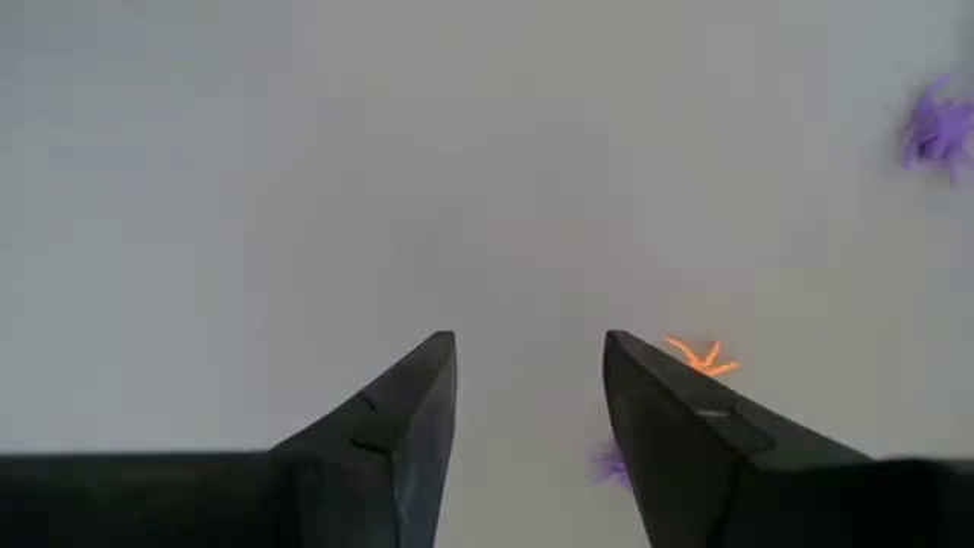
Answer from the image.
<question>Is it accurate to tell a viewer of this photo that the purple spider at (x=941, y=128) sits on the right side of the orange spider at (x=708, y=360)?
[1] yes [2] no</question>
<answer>1</answer>
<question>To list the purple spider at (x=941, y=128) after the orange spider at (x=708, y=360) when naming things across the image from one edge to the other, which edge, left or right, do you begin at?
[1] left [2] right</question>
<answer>1</answer>
